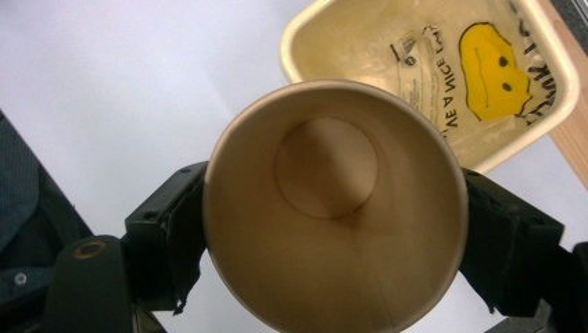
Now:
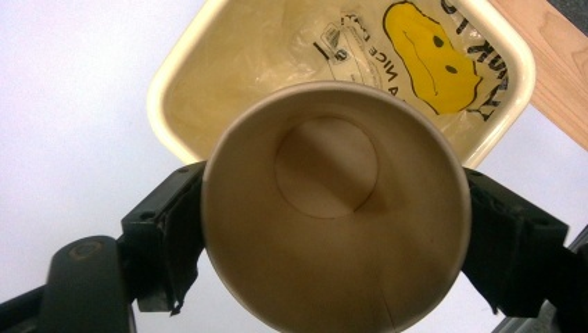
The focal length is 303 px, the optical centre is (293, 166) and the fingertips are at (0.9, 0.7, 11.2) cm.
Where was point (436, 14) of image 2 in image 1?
[511, 35]
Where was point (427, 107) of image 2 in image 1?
[473, 117]
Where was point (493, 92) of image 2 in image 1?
[539, 105]
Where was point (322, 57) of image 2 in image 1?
[394, 58]
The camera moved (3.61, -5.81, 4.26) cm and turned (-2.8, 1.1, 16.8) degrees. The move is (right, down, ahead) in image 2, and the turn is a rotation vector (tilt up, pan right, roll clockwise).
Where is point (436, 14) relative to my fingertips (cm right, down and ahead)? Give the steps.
Match in image 1: (511, 35)
Lens distortion: small
Without the rotation = (511, 35) rotated by (2.8, -1.1, -16.8) degrees = (458, -39)
Parallax in y = -39 - 14 = -53 px
Pixels from centre = -39 - 166 = -205 px
Depth = (focal length · move down - pixels from centre · move ahead) / parallax = (303 · (-5.81) - (-205) · 4.26) / (-53) = (-1760.43 - (-873.3)) / (-53) = -887.13 / (-53) = 16.7 cm
Right of the camera ≈ 8.0 cm
Down from the camera ≈ -8.5 cm
Offset = (right, down, depth) - fingertips = (8.0, -8.5, 16.7) - (0.9, 0.7, 11.2) = (7.1, -9.2, 5.5) cm
Between the fingers? no
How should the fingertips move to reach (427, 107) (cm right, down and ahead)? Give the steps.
Match in image 1: (473, 117)
Lens distortion: small
Without the rotation = (473, 117) rotated by (2.8, -1.1, -16.8) degrees = (444, 53)
Parallax in y = 53 - 107 = -54 px
Pixels from centre = 53 - 166 = -113 px
Depth = (focal length · move down - pixels from centre · move ahead) / parallax = (303 · (-5.81) - (-113) · 4.26) / (-54) = (-1760.43 - (-481.38)) / (-54) = -1279.05 / (-54) = 23.7 cm
Right of the camera = (x - centre x) · depth / focal length = (427 - 293) · 23.7 / 303 = 10.5 cm
Down from the camera = (y - centre y) · depth / focal length = (107 - 166) · 23.7 / 303 = -4.6 cm
Offset = (right, down, depth) - fingertips = (10.5, -4.6, 23.7) - (0.9, 0.7, 11.2) = (9.6, -5.3, 12.5) cm
Between the fingers? no
